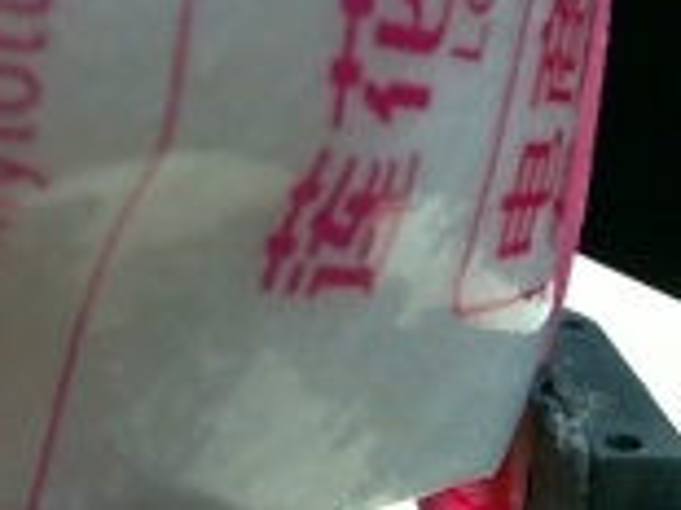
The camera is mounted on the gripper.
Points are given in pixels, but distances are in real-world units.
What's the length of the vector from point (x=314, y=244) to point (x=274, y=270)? From point (x=314, y=244) to point (x=274, y=270) it is 0.003 m.
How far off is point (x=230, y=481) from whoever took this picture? The image puts point (x=230, y=481) at a depth of 0.067 m.
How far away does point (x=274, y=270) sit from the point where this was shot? Point (x=274, y=270) has a depth from the camera of 0.061 m.
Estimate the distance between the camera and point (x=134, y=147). Measured from the camera, point (x=134, y=147) is 0.051 m away.
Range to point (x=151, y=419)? Looking through the camera, point (x=151, y=419) is about 0.061 m away.
